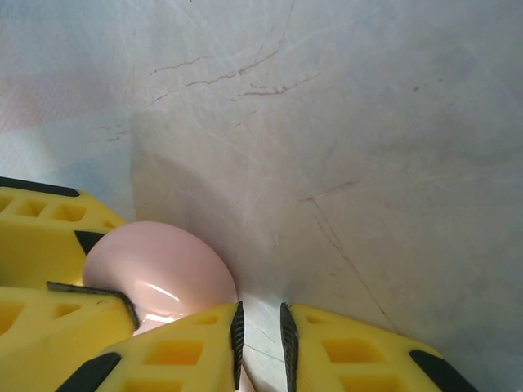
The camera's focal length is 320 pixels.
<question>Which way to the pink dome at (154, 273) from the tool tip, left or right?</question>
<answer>Left</answer>
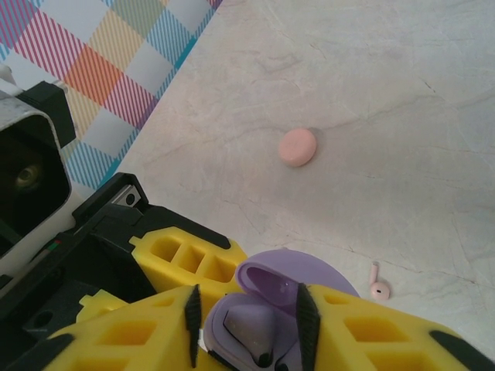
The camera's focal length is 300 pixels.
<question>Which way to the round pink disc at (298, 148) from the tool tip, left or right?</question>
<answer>Right</answer>
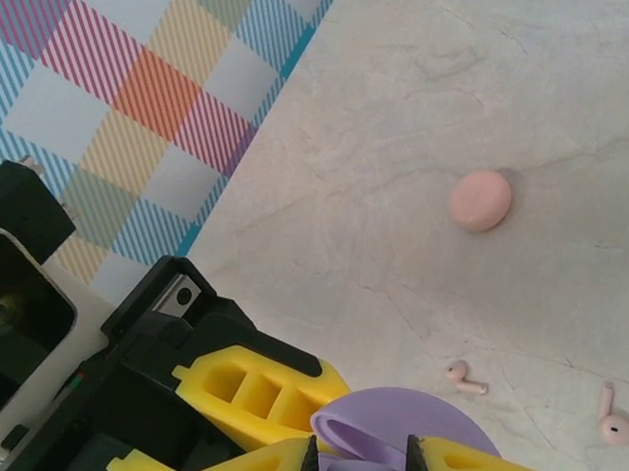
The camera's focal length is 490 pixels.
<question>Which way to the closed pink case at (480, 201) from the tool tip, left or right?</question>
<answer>Right</answer>
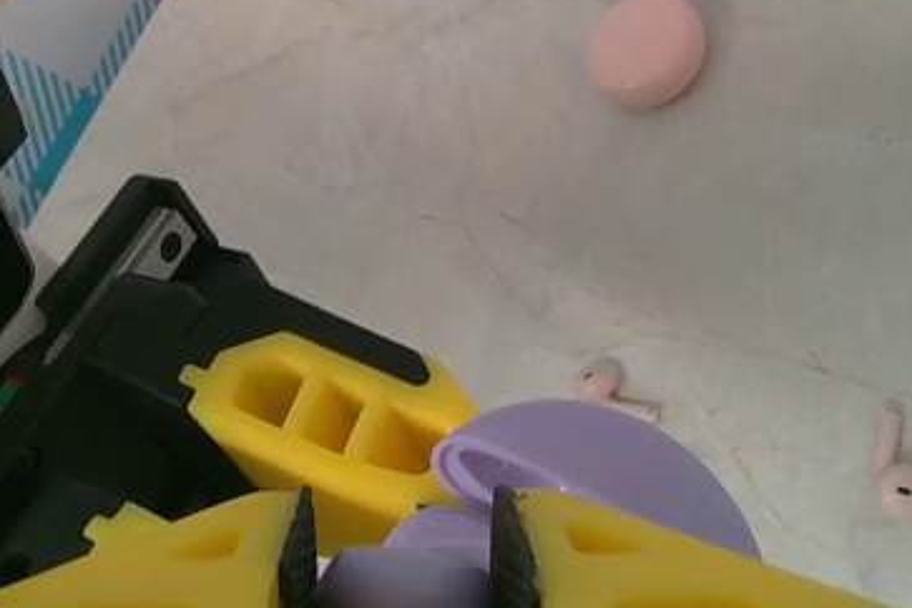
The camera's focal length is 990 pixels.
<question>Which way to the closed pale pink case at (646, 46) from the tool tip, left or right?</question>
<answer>Right</answer>
